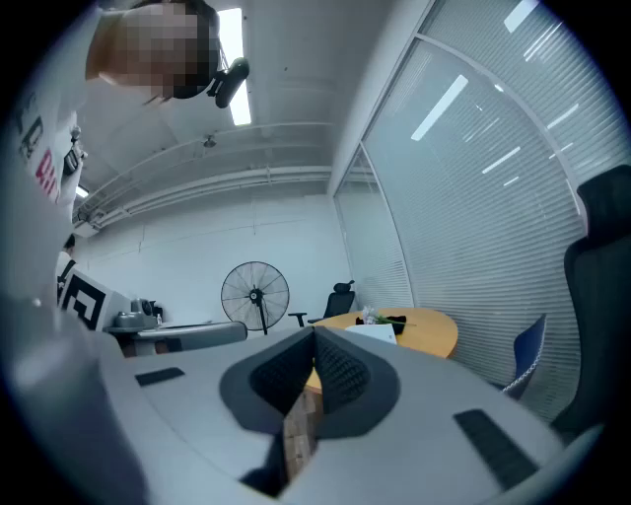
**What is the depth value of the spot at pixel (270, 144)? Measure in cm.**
about 208.3 cm

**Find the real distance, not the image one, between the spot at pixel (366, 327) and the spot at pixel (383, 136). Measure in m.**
about 1.459 m

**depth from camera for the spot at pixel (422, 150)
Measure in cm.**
about 72.9 cm

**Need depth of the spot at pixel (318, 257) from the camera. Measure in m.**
about 2.279 m

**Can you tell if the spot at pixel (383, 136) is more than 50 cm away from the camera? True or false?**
true

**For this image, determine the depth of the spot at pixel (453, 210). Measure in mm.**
about 644 mm

